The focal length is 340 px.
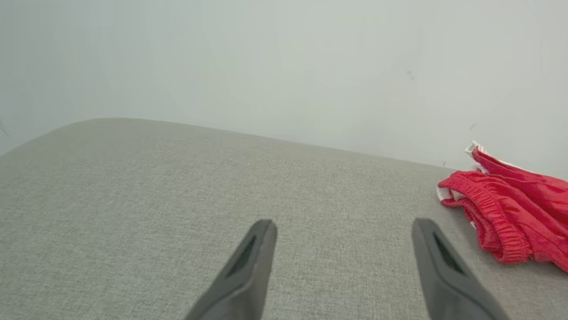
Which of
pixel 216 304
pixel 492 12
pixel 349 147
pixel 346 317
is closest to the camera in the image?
pixel 216 304

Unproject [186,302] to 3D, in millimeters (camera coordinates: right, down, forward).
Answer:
(-60, 88, 216)

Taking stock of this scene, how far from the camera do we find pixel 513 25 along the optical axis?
0.563 m

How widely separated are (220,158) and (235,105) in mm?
352

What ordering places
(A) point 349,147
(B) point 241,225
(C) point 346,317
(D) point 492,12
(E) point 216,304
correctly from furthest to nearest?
(A) point 349,147 → (D) point 492,12 → (B) point 241,225 → (C) point 346,317 → (E) point 216,304

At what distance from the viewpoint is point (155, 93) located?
2.473 ft

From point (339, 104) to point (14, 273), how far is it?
55.8cm

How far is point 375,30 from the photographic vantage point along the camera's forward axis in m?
0.614

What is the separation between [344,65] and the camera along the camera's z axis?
0.647 m

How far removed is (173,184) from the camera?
1.097ft

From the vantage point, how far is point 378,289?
0.225 meters

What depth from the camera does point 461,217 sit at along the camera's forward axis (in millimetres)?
309

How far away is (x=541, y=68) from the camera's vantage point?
1.906 feet

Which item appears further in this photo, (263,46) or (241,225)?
(263,46)

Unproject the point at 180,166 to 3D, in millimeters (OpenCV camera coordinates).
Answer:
(-105, 8, 367)

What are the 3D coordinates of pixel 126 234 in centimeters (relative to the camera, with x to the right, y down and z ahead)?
(-11.7, 5.6, 26.9)

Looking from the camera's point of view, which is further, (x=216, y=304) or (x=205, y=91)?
(x=205, y=91)

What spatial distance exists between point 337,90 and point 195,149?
35.3 centimetres

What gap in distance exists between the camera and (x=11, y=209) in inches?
11.73

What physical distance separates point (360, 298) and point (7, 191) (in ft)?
1.039

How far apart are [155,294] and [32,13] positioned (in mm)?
749

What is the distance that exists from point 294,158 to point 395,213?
14.6 centimetres

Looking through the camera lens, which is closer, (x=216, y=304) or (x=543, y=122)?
(x=216, y=304)
